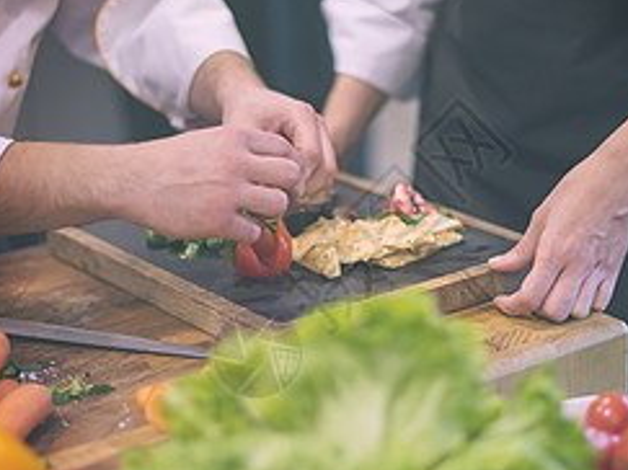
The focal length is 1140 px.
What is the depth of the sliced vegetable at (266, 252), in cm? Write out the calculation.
Endpoints: (233, 249), (292, 249)
Actual span ≈ 5.8 cm
Span in pixels = 292 − 233 = 59 px
Depth = focal length × actual span / span in pixels = 1140 × 5.8 / 59 = 112.1 cm
